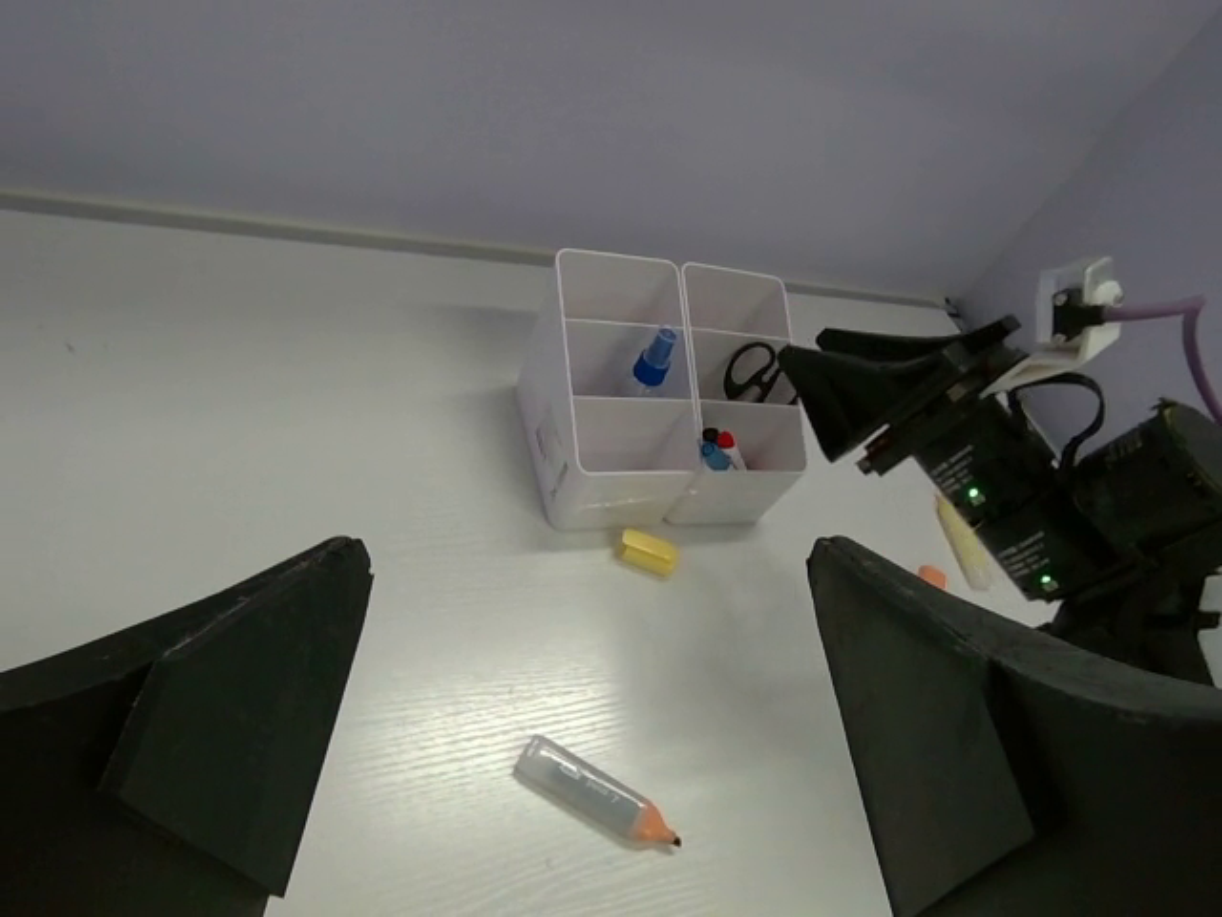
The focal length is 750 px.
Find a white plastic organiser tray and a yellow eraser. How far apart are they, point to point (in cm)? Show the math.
White plastic organiser tray: pixel (613, 449), depth ≈ 53.4 cm
Yellow eraser: pixel (646, 553), depth ≈ 52.2 cm
Difference in the image plane ≈ 7.6 cm
Depth difference = 53.4 - 52.2 = 1.2 cm
Total distance = sqrt(difference in the image plane^2 + depth difference^2) = sqrt(7.6^2 + 1.2^2) = 7.7 cm
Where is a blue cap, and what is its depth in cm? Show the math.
Pixel: (652, 367)
Opposite edges: (643, 384), (670, 329)
Span in pixels = sqrt((670 - 643)^2 + (384 - 329)^2) = 61 px
True span ≈ 4.1 cm
Distance from the camera = focal length * true span / span in pixels = 750 * 4.1 / 61 = 50.4 cm
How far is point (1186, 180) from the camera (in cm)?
75.3
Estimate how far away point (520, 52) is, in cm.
57.2
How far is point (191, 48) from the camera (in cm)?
50.7
